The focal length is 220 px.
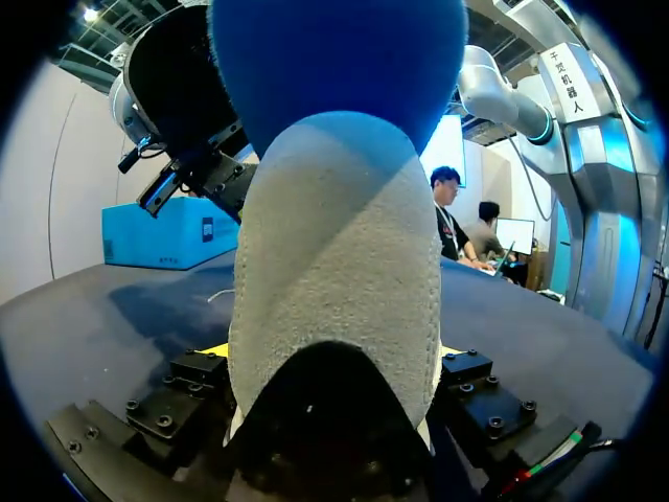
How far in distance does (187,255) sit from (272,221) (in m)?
0.400

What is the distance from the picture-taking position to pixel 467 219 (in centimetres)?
206.1

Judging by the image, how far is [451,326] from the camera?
194 mm

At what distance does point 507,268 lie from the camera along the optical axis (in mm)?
1681

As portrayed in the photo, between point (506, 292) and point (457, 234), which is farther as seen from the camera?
point (457, 234)

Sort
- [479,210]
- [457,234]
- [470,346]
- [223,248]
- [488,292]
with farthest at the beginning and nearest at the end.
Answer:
[479,210] → [457,234] → [223,248] → [488,292] → [470,346]

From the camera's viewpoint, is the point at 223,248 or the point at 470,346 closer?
the point at 470,346

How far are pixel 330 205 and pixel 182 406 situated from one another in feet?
0.261

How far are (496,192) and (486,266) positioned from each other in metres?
1.581

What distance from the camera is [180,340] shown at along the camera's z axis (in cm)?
14.5

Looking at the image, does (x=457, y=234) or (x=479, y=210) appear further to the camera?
(x=479, y=210)

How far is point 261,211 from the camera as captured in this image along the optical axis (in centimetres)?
6.3

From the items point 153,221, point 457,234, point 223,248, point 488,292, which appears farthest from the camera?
point 457,234

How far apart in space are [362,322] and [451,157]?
1932 millimetres

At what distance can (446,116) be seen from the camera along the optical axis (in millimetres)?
1418

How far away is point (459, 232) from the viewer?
1.456m

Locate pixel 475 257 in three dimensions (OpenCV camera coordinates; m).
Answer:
(1.046, 0.013, 1.384)

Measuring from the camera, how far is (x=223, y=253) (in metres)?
0.539

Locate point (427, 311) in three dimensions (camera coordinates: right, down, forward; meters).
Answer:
(0.028, 0.016, 0.059)

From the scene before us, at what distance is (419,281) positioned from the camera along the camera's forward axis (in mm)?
60

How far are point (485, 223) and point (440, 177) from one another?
2.910 ft

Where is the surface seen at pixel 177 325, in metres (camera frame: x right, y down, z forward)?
(-0.149, 0.067, 0.167)
